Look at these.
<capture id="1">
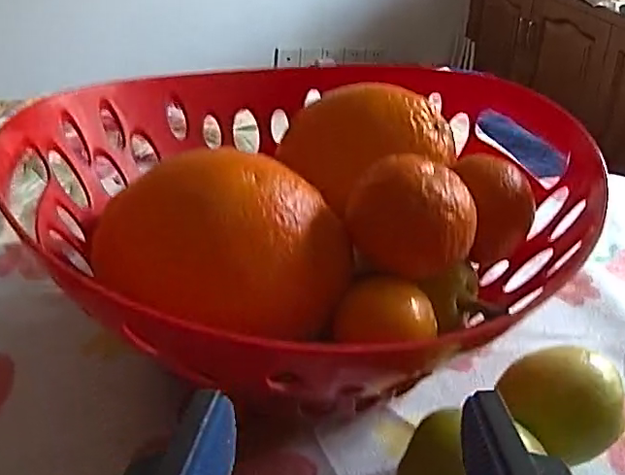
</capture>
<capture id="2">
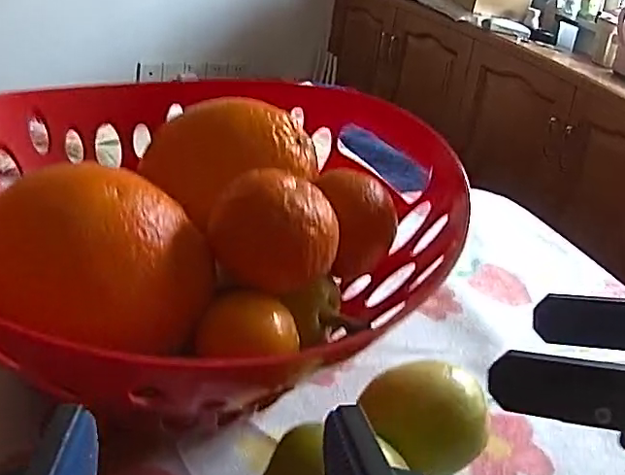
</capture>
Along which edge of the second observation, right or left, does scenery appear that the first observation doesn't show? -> right
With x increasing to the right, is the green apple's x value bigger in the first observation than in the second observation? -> yes
